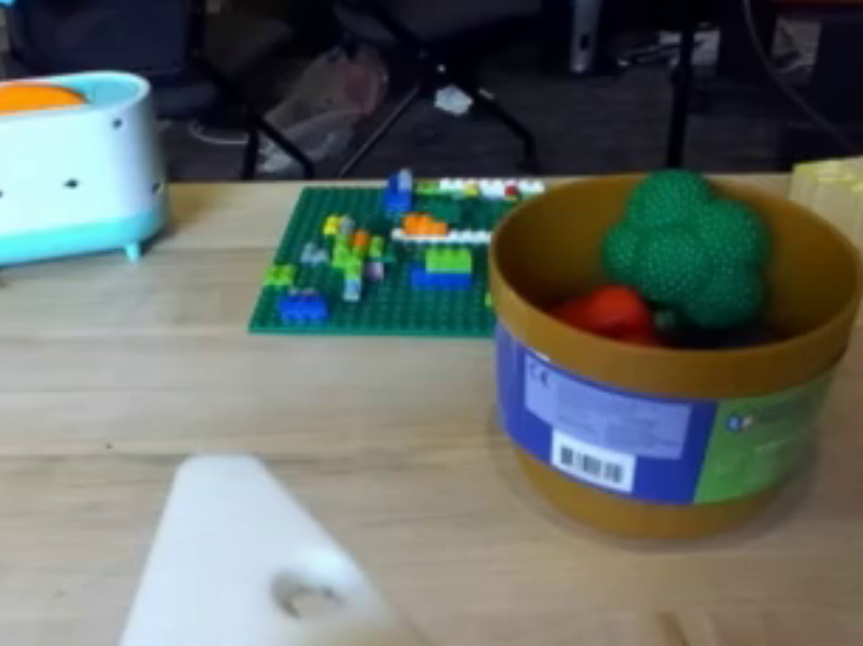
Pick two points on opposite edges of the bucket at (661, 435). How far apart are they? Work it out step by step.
True size ≈ 12.4 cm
Edges: (497, 356), (839, 356)
Apparent size = 839 − 497 = 342 px
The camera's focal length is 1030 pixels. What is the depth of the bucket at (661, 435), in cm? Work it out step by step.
Depth = focal length × true size / apparent size = 1030 × 12.4 / 342 = 37.3 cm
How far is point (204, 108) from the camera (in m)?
2.149
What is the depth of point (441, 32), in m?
2.496
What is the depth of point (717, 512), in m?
0.397
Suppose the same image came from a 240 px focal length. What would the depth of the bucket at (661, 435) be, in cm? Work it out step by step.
Depth = focal length × true size / apparent size = 240 × 12.4 / 342 = 8.7 cm
